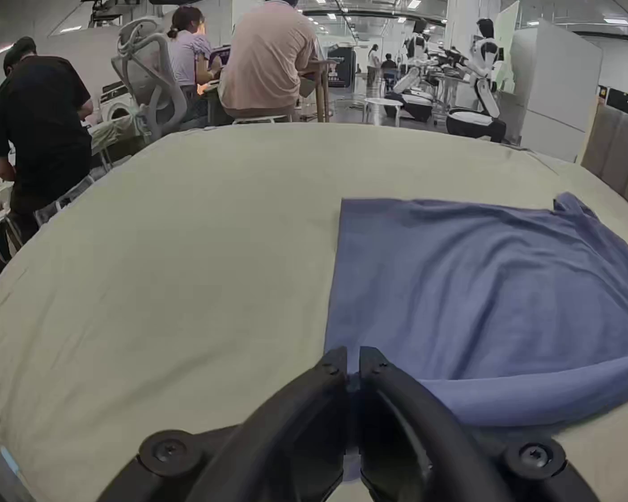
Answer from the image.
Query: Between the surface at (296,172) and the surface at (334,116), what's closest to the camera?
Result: surface at (296,172)
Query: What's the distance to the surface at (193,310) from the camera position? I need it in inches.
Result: 10.2
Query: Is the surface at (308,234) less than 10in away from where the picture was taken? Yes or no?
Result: no
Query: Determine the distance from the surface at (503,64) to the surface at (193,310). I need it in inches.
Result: 158.1
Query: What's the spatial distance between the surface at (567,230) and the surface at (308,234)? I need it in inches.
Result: 19.0
